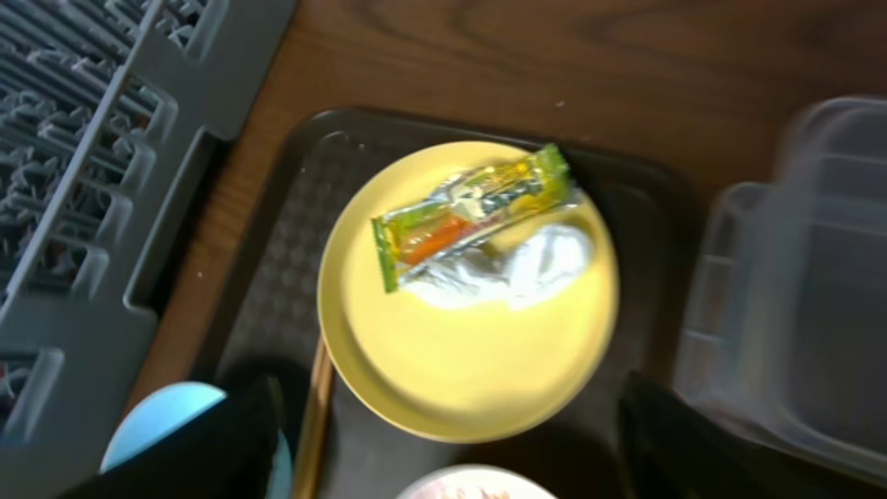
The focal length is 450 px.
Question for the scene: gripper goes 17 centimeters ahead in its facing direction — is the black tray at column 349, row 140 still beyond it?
yes
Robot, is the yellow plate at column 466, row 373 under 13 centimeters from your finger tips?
no
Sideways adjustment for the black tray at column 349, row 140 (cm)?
Close to 7.1 centimeters left.
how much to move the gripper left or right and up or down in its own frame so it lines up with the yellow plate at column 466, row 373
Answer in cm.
It's 1.6 centimeters right and 11.4 centimeters down.
